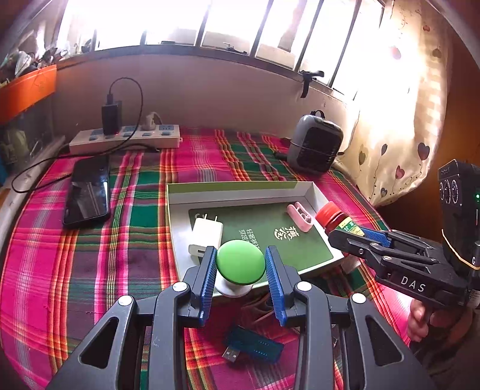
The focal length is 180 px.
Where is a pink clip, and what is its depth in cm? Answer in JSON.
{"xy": [298, 216], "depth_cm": 26.5}
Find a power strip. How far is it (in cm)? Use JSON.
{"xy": [105, 144], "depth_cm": 28.4}
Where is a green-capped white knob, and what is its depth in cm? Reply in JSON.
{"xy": [240, 262], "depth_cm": 11.3}
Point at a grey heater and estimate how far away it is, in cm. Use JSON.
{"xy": [315, 147], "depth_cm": 36.8}
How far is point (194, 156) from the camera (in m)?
0.35
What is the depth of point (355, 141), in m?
0.54
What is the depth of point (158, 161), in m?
0.31
